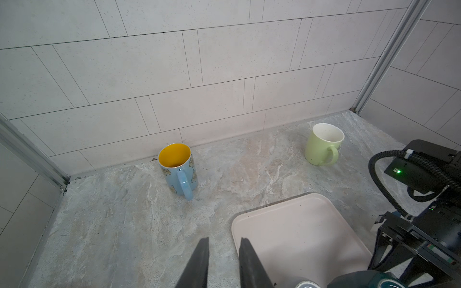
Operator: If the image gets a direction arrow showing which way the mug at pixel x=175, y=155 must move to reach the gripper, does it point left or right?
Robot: Right
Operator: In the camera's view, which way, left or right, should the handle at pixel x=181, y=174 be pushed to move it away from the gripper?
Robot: Left
